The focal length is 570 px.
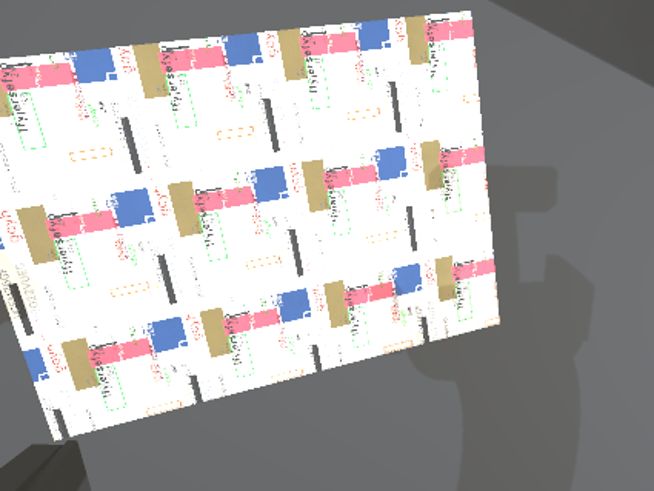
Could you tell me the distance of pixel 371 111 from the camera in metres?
0.36

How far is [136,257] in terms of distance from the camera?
0.34m

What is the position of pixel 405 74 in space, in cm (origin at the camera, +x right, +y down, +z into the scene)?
(4.9, -10.5, 35.8)

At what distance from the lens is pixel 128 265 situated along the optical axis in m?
0.34

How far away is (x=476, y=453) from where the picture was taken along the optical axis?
41.8 centimetres

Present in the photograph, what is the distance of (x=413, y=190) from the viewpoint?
372mm

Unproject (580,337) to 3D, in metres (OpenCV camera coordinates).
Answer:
(0.196, 0.071, 0.420)

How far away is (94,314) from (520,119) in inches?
11.57

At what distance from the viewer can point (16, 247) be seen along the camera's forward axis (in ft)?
1.09

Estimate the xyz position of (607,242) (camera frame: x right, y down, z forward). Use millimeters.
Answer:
(210, -3, 410)

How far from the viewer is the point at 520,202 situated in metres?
0.39

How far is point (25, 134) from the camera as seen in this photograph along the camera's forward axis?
324mm

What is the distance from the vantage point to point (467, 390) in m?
0.41

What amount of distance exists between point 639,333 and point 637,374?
3.7 cm
